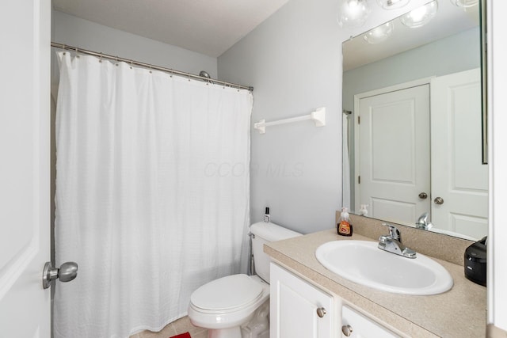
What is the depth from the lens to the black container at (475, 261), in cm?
74.2
